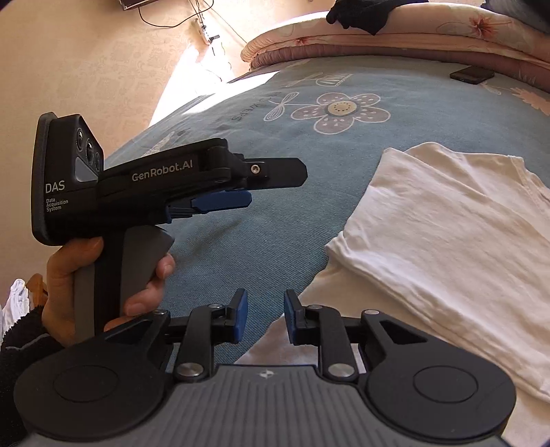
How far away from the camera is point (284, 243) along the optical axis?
0.227 metres

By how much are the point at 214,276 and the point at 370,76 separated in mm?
540

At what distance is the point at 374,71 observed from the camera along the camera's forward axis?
50.0 cm

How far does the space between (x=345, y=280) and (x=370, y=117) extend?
287 millimetres

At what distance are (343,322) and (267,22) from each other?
2136 mm

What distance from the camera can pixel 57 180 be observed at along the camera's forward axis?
111 mm

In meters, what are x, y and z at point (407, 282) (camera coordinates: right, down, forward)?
(0.095, 0.031, 0.153)

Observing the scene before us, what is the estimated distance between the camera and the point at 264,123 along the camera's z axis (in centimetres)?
42.9

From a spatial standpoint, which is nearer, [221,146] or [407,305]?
[221,146]

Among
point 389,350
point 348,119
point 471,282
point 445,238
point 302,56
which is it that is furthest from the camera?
point 302,56

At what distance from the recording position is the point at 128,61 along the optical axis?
3.420 ft

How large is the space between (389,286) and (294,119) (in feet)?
1.145

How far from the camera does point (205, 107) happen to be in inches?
27.30

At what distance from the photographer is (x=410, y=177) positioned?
21.1 centimetres

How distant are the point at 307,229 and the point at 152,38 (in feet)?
5.224

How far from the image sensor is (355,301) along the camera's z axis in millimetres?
162

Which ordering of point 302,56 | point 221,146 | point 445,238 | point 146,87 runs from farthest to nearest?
point 146,87 > point 302,56 > point 445,238 > point 221,146

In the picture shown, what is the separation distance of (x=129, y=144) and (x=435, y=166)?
2.902 feet

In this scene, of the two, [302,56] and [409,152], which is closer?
[409,152]

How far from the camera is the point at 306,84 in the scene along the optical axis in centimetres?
52.2

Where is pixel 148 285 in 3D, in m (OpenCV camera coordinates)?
(-0.077, 0.032, 0.153)

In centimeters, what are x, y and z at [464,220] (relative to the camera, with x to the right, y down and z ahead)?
(16.6, -1.4, 16.8)

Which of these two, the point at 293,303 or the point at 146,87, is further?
the point at 146,87
